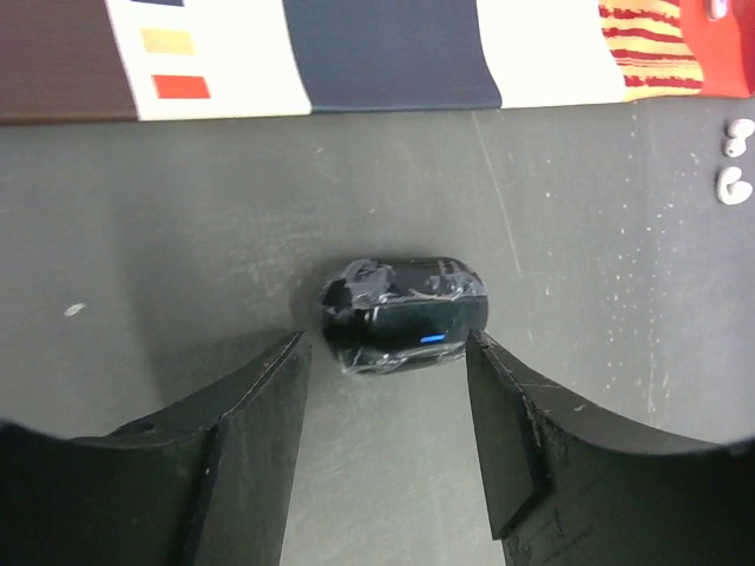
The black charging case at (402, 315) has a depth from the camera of 147 millimeters.
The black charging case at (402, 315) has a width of 36 millimeters.
